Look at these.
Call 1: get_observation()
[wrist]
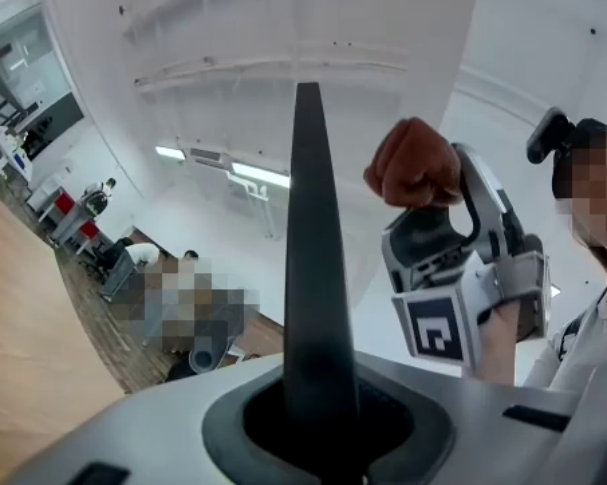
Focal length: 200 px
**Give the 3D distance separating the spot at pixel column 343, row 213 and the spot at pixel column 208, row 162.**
Roughly 2.58 m

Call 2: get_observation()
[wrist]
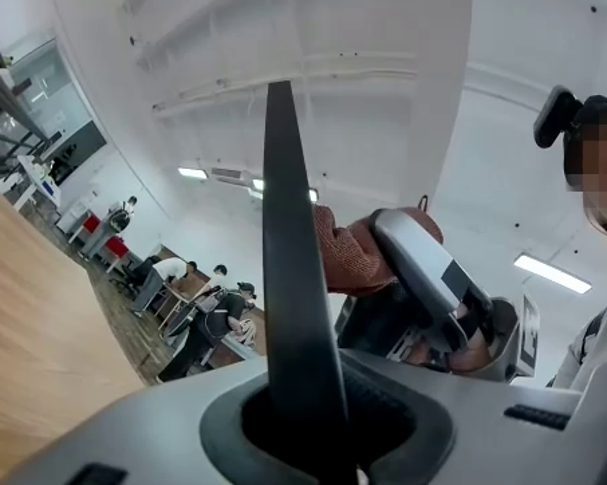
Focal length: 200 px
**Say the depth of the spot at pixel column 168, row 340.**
Roughly 3.01 m

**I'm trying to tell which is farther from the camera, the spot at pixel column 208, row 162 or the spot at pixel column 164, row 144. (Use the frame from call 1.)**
The spot at pixel column 164, row 144

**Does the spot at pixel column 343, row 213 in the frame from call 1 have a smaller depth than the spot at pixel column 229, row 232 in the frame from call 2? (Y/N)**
Y

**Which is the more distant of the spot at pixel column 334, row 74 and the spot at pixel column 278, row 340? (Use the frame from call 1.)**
The spot at pixel column 278, row 340

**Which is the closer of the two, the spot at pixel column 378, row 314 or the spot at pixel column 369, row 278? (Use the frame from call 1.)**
The spot at pixel column 369, row 278

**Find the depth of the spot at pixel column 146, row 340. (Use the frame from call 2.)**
Roughly 2.55 m

